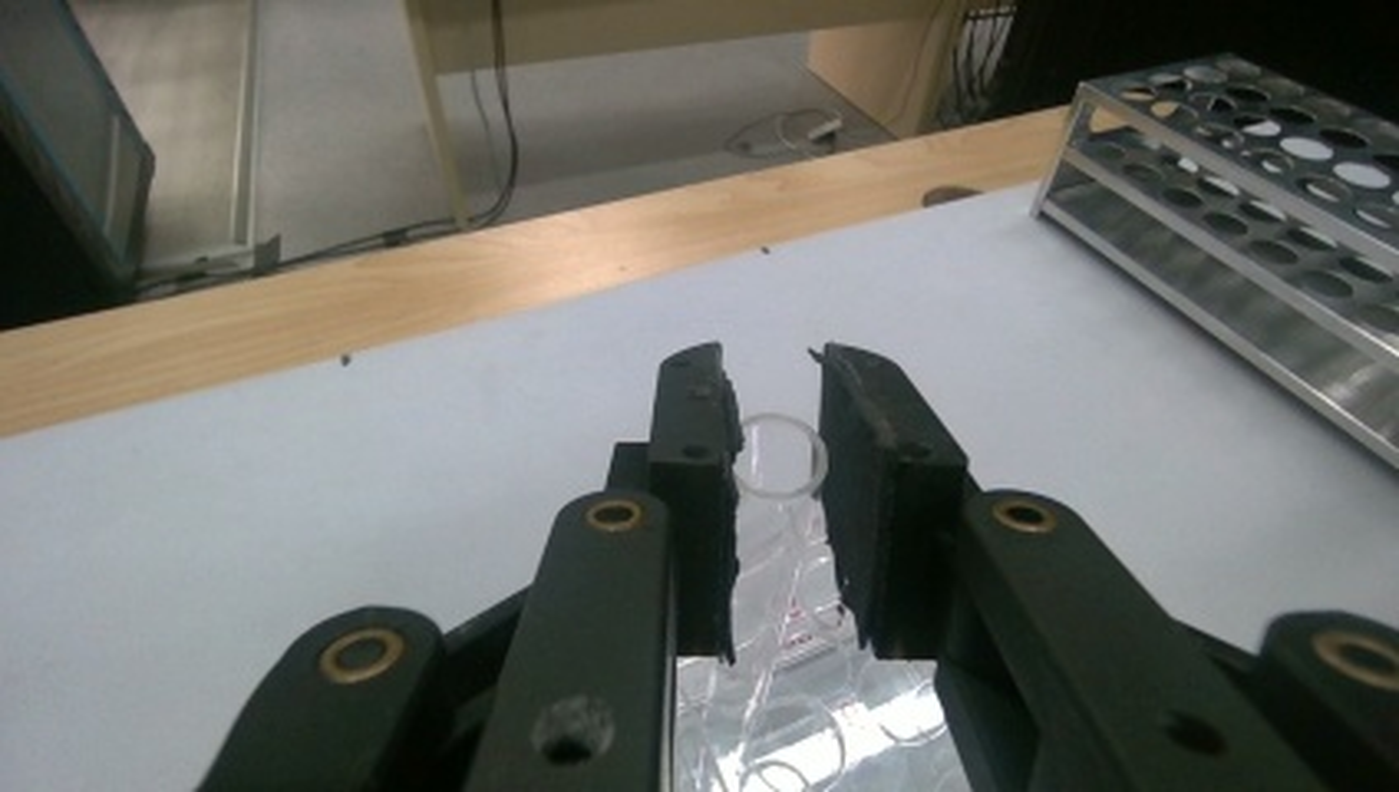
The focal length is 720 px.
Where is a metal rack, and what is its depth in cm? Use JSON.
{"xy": [1265, 262], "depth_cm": 28.8}
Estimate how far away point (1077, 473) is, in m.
0.264
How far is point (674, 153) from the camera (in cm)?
181.8
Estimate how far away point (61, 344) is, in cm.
32.2
